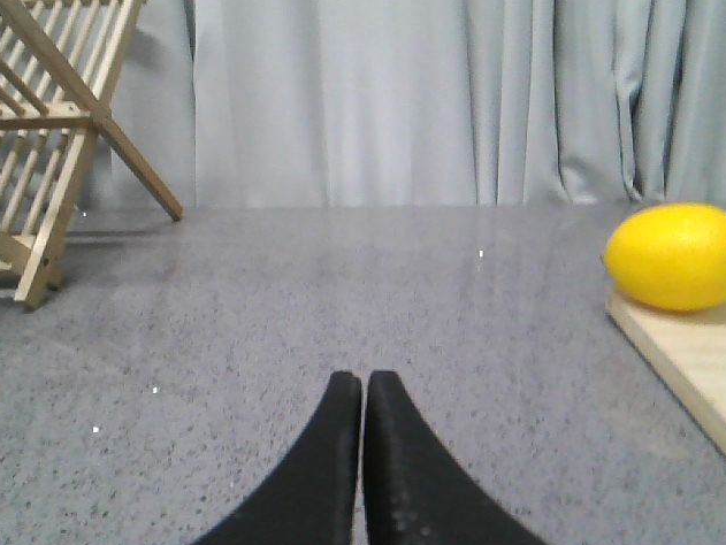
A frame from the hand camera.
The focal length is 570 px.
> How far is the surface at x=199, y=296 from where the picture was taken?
Around 479 mm
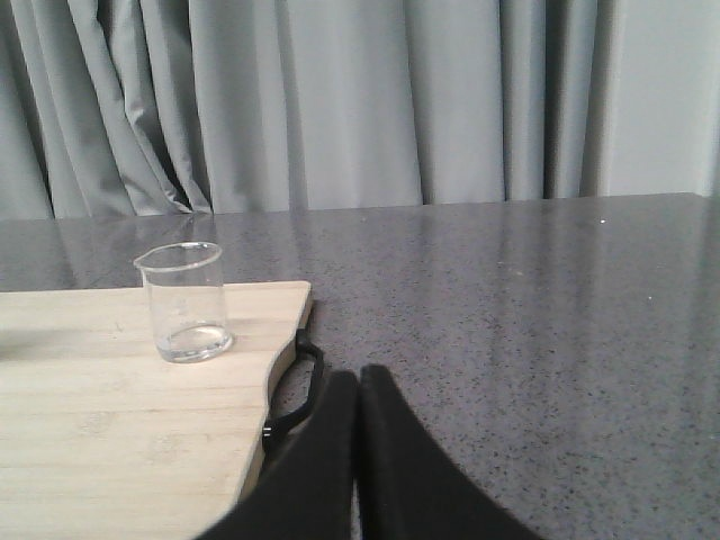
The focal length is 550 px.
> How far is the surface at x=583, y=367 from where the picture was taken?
Around 339 mm
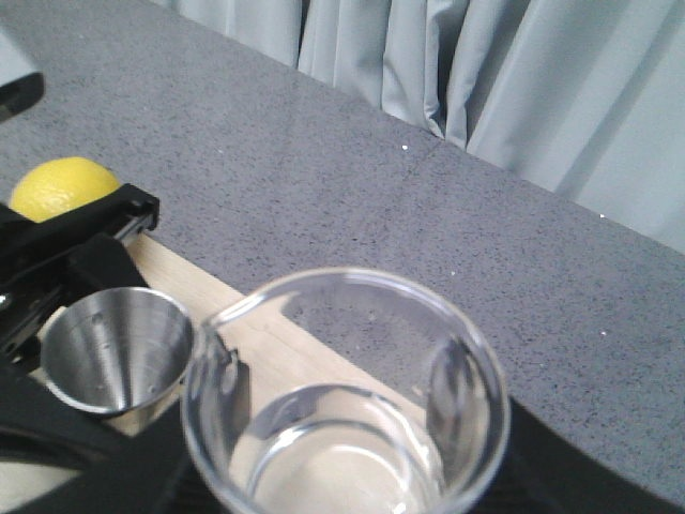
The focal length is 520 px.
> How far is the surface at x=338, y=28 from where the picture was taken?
Around 579 mm
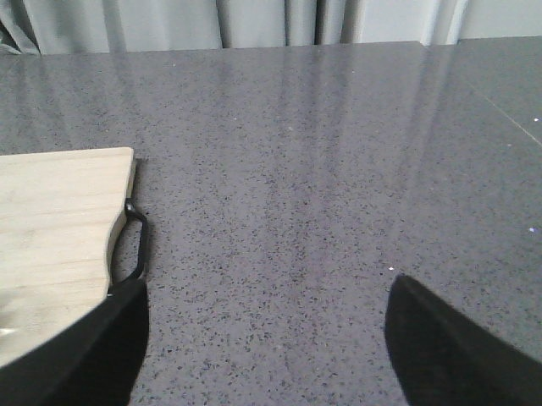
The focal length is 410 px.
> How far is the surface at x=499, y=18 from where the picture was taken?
Around 745 mm
